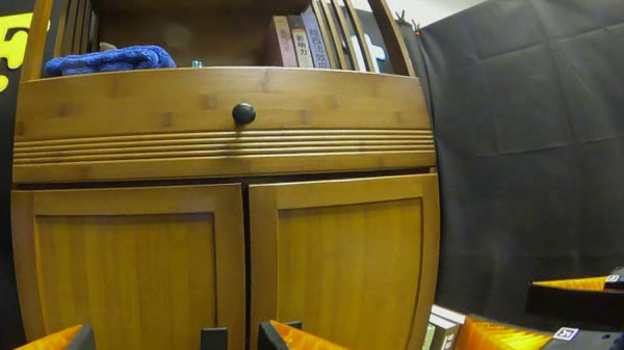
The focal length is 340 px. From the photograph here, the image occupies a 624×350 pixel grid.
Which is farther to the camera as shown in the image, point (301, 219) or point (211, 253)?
point (301, 219)

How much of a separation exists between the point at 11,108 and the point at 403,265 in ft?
3.173

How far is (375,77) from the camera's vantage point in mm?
444

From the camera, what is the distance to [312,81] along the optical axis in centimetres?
41.4

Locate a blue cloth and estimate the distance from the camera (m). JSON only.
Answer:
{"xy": [108, 60], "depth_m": 0.371}

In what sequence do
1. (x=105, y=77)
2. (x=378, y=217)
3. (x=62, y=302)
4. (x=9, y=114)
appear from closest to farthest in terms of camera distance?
1. (x=62, y=302)
2. (x=105, y=77)
3. (x=378, y=217)
4. (x=9, y=114)

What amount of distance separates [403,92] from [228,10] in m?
0.621

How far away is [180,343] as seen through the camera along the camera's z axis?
1.066ft

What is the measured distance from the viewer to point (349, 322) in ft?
1.325

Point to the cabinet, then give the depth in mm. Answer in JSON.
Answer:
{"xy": [223, 151], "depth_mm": 362}

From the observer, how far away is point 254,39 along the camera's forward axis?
83.7cm

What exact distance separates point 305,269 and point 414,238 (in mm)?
157

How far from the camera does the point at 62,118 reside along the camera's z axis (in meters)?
0.298

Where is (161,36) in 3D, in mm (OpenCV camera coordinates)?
(-365, -423, 743)

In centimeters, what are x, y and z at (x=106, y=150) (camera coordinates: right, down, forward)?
(-22.3, -3.2, 31.3)

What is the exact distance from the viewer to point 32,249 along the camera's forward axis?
0.261 metres

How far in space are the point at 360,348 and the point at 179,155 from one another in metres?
0.381

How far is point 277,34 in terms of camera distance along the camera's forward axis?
698 millimetres

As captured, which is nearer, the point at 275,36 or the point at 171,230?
the point at 171,230
